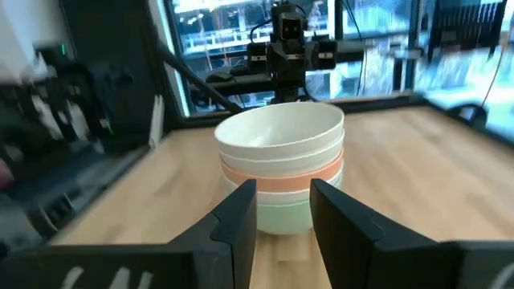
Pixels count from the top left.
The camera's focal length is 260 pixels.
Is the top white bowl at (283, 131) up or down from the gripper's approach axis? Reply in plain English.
The gripper should go down.
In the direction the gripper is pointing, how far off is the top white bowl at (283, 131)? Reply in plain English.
I'd say 10.0 in.
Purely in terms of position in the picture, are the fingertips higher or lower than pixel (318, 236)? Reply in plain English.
In the picture, the fingertips appear higher than pixel (318, 236).
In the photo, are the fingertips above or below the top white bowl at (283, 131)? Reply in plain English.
The fingertips appear below the top white bowl at (283, 131) in the photo.
